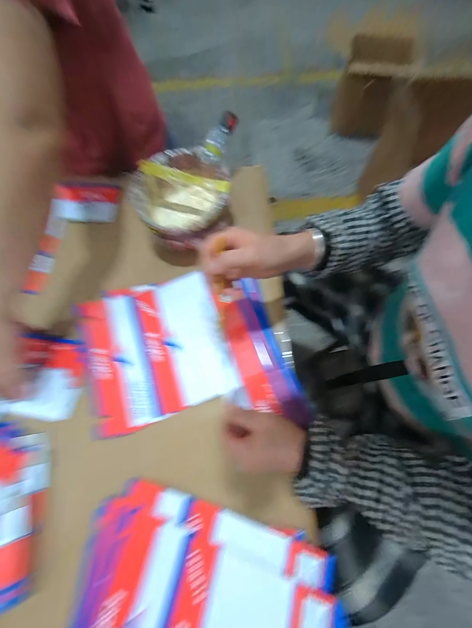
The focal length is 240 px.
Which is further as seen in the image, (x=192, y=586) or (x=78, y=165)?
(x=78, y=165)

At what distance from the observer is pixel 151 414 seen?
389 millimetres

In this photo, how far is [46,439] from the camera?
1.263 ft

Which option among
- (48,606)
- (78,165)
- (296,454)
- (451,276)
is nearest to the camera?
(451,276)

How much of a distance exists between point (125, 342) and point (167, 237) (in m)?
0.210

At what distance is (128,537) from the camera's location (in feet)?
1.090

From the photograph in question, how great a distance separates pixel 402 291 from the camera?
1.404 feet

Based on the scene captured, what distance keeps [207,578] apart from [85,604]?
155mm

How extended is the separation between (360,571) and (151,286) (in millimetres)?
536

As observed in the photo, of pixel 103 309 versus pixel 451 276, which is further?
pixel 103 309

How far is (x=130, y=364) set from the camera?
0.424 metres

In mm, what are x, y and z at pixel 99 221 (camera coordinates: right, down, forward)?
(-319, -215, 559)

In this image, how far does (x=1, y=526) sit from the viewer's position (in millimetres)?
332

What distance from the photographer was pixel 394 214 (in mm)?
313

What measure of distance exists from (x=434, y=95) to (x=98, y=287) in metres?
1.533

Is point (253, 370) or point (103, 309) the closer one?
point (253, 370)

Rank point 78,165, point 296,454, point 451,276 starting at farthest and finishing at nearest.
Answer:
point 78,165 > point 296,454 > point 451,276

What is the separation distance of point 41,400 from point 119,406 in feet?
0.431

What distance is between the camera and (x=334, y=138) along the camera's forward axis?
5.630 feet

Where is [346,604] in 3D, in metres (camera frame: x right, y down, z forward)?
(0.137, 0.361, 0.297)

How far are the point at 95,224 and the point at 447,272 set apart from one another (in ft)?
2.094

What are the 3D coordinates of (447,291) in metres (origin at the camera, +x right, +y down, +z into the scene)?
(0.191, -0.021, 0.217)

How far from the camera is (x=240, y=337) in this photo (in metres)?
0.419
